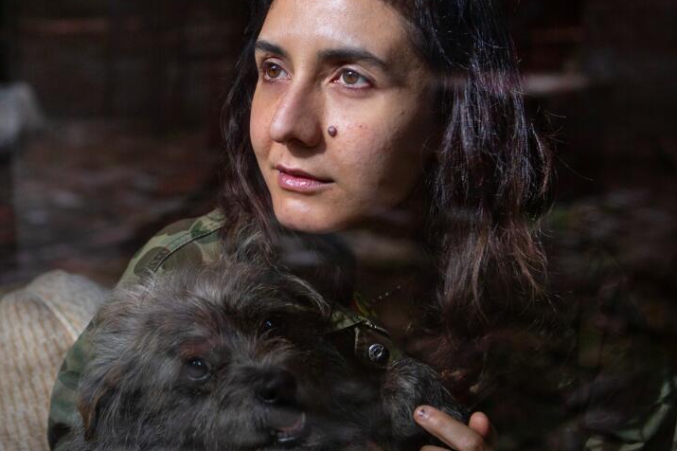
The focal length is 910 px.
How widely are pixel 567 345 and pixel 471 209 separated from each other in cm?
31

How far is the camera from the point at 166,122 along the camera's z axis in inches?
93.6

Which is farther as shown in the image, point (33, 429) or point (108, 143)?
point (108, 143)

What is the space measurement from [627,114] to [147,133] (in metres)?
1.53

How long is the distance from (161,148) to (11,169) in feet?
4.43

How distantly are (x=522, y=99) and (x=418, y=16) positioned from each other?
200 millimetres

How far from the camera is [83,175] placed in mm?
3027

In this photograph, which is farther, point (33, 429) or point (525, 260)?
point (33, 429)

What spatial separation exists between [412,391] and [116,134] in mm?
1759

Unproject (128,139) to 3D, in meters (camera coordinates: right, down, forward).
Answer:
(-0.62, -0.25, 2.67)

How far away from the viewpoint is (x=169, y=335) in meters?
1.09

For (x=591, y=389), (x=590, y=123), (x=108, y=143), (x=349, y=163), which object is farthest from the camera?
(x=108, y=143)

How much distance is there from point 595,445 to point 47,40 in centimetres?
235

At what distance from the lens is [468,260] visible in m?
1.20

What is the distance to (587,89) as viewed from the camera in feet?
6.94

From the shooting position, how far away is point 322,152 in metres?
1.13

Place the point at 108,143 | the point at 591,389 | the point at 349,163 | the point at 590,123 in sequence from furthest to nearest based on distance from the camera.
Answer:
1. the point at 108,143
2. the point at 590,123
3. the point at 591,389
4. the point at 349,163

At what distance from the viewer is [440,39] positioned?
3.64 feet

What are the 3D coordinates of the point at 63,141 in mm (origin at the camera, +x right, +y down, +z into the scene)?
(-948, -289, 3097)

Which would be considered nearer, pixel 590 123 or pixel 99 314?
pixel 99 314

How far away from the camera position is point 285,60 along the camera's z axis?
1.14 meters

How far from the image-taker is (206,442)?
3.44ft

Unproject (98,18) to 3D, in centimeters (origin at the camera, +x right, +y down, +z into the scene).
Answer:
(-70, -61, 262)
